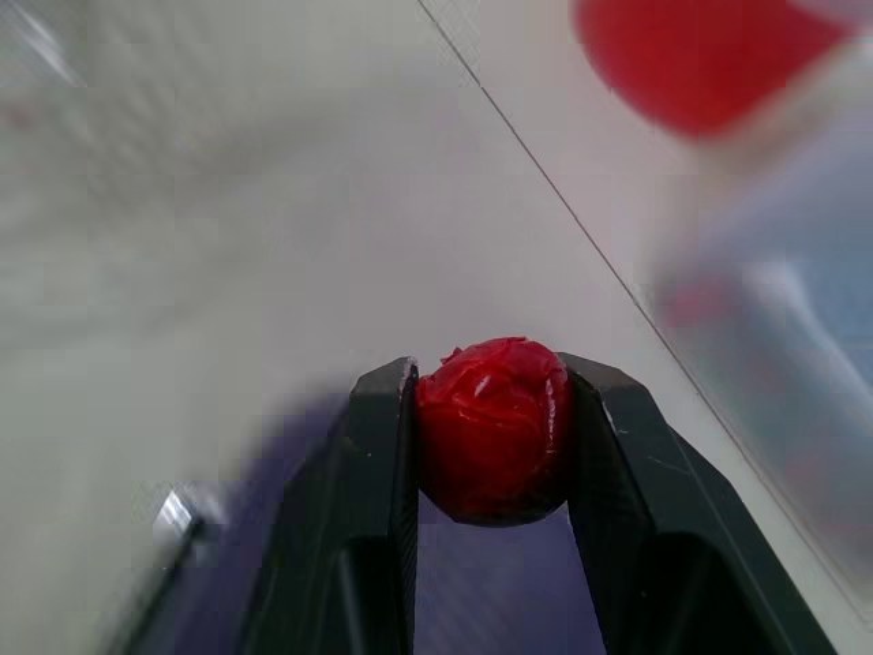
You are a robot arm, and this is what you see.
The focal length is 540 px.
[INFO] the red cherry at pixel 495,410 - width: 21 millimetres
